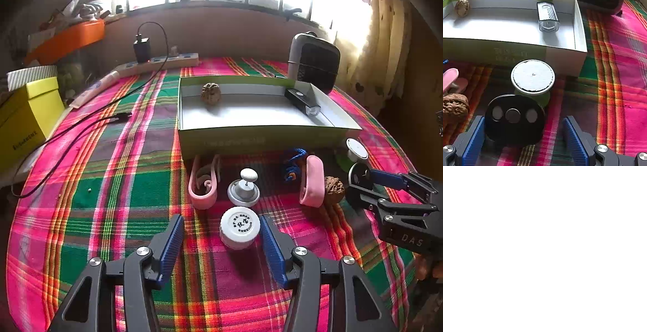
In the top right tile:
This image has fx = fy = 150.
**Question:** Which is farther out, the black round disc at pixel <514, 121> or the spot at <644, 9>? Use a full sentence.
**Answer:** From the camera's viewpoint, the farther of the black round disc at pixel <514, 121> and the spot at <644, 9> is the spot at <644, 9>.

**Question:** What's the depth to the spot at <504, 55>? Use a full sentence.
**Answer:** From the viewpoint of this photo, the spot at <504, 55> is 14.3 centimeters away.

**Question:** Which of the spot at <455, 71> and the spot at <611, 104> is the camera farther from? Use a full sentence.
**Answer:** Between the spot at <455, 71> and the spot at <611, 104>, the object deeper in the scene is the spot at <611, 104>.

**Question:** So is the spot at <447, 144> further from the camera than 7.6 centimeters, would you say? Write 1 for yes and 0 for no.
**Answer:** 1

